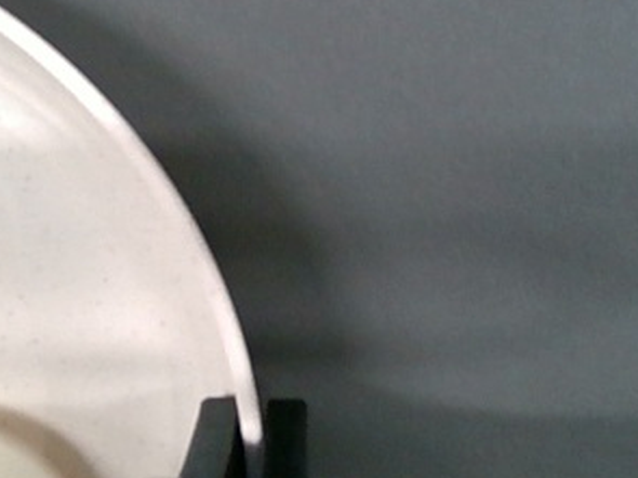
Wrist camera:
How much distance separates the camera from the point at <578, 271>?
6.6in
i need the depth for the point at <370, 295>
6.8in
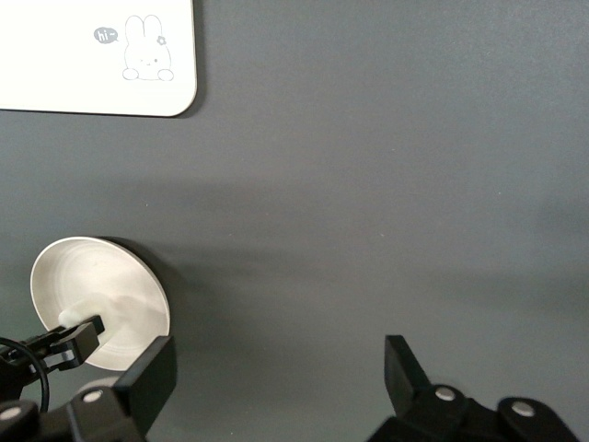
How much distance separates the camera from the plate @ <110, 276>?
18.5in
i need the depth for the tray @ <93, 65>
15.2in
